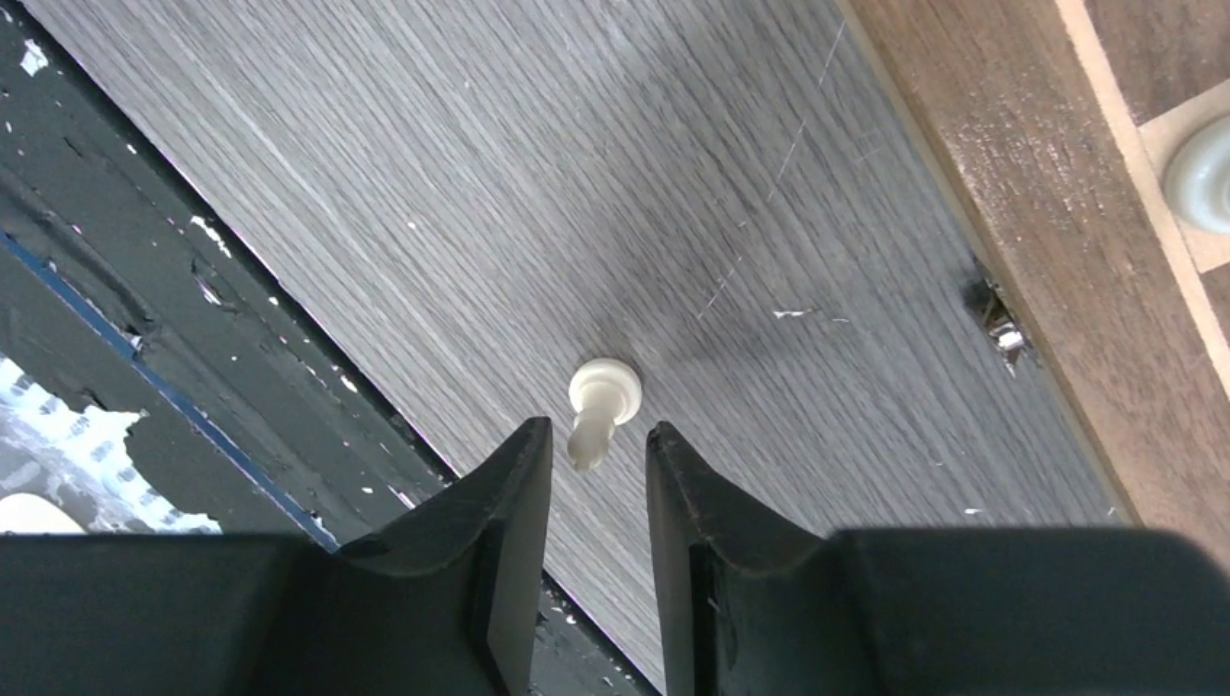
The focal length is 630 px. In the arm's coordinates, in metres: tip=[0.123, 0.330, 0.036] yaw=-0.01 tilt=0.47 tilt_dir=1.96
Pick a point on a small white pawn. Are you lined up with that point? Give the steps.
Small white pawn: pixel (604, 387)
Going straight down, the gripper lands at: (595, 429)
Error right in the picture ~ -0.001 m
Error up in the picture ~ 0.002 m
Picture right, in the arm's axes = (cos(yaw), sin(yaw)) = (cos(-0.01), sin(-0.01)) = (1.000, -0.010)
Picture up, in the arm's axes = (-sin(yaw), cos(yaw)) = (0.010, 1.000)
Move = error right * picture right + error up * picture up = -0.001 * (1.000, -0.010) + 0.002 * (0.010, 1.000) = (-0.001, 0.002) m
Goal = tip + move = (0.123, 0.330) + (-0.001, 0.002) = (0.122, 0.332) m
Length of the move = sqrt((-0.001)**2 + 0.002**2) = 0.002 m
Lined up (within 0.02 m)? 0.002 < 0.02, so yes
